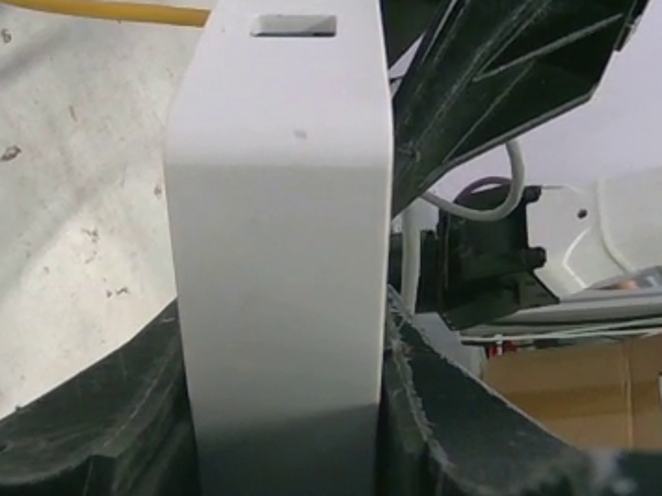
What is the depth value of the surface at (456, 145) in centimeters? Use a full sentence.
The distance between the lens and the surface at (456, 145) is 18 cm.
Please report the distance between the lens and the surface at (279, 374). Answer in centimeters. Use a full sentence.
The estimated depth of the surface at (279, 374) from the camera is 9 cm.
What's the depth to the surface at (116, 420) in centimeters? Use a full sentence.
Relative to the camera, the surface at (116, 420) sits at a depth of 8 cm.
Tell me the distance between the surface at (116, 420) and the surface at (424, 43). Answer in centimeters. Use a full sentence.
The distance separating the surface at (116, 420) and the surface at (424, 43) is roughly 10 cm.
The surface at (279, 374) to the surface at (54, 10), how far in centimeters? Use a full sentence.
distance from the surface at (279, 374) to the surface at (54, 10) is roughly 26 cm
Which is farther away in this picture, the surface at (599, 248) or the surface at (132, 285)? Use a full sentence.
For the surface at (599, 248) versus the surface at (132, 285), the deeper object is the surface at (599, 248).
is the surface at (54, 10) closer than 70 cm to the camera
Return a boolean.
true
